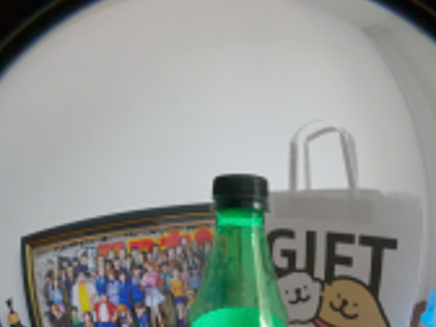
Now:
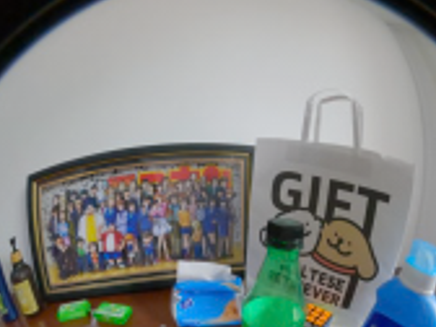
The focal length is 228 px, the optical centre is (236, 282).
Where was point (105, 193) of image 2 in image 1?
[95, 261]
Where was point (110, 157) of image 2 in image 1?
[100, 222]
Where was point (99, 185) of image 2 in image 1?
[89, 253]
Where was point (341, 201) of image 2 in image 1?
[341, 256]
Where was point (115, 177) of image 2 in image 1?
[104, 245]
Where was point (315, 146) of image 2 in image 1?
[306, 194]
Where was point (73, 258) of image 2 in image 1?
[69, 325]
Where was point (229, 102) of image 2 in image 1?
[216, 155]
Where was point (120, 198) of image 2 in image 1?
[110, 267]
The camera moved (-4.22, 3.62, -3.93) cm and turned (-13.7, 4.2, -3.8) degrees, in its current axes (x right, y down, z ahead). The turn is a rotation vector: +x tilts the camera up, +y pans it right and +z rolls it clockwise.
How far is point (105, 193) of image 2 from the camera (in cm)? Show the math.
Match in image 1: (95, 261)
Lens distortion: too large to triangulate
Estimated depth ≈ 44.5 cm
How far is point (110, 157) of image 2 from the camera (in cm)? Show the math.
Match in image 1: (100, 222)
Lens distortion: too large to triangulate
Estimated depth ≈ 39.9 cm
